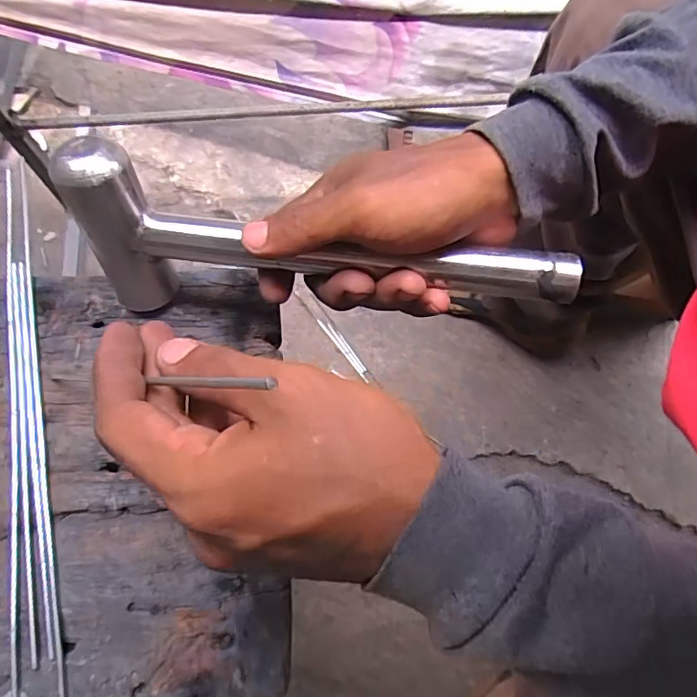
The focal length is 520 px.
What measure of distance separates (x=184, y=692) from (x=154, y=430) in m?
0.17

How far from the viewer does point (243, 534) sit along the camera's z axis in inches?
6.40

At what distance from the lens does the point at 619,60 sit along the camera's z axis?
244 mm

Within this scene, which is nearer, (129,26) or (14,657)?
(14,657)

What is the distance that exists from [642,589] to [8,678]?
29.0cm

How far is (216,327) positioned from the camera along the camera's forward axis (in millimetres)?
326

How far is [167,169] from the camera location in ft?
2.68

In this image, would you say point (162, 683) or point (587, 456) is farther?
point (587, 456)

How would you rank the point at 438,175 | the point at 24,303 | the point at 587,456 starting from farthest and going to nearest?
1. the point at 587,456
2. the point at 24,303
3. the point at 438,175

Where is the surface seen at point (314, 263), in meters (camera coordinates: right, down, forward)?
(-0.018, -0.045, 0.275)

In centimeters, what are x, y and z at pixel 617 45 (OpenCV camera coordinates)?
(12.9, -14.6, 25.2)

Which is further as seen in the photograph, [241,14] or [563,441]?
[563,441]

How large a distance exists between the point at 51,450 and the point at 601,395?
682 millimetres

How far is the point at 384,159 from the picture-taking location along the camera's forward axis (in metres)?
0.24

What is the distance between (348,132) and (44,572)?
756 millimetres

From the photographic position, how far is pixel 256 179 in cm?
81.3

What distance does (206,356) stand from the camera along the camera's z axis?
19.9 cm

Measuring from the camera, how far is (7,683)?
258mm

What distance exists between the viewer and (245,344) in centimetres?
32.4

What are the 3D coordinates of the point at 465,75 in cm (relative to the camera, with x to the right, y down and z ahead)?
(14.4, -33.5, 64.2)

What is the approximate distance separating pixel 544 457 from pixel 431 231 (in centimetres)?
56.2

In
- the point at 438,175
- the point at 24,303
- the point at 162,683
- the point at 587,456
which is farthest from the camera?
the point at 587,456

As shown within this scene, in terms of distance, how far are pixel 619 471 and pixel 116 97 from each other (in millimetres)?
951
